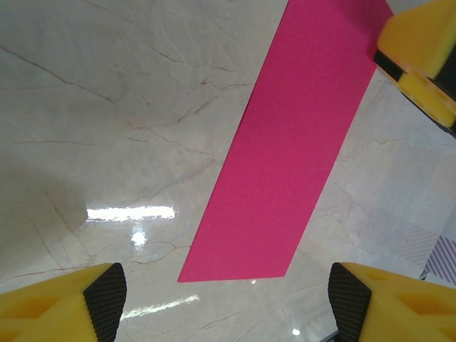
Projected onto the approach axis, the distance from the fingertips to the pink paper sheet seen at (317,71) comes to 96 millimeters.
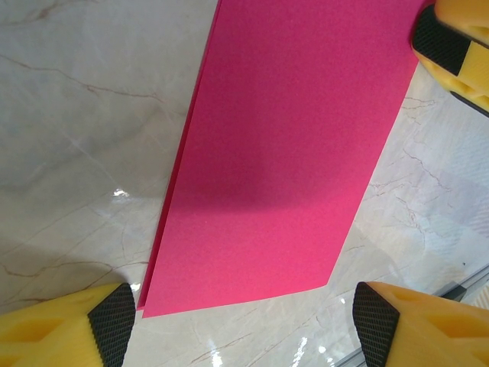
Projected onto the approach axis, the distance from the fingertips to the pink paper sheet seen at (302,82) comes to 30 millimeters.
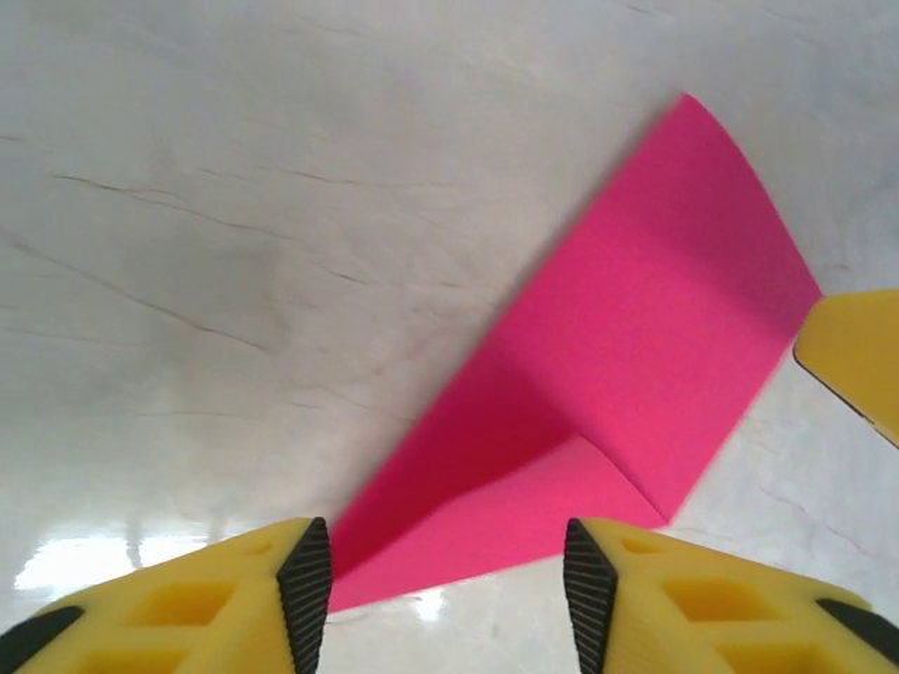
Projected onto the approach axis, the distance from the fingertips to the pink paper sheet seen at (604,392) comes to 76 millimeters.
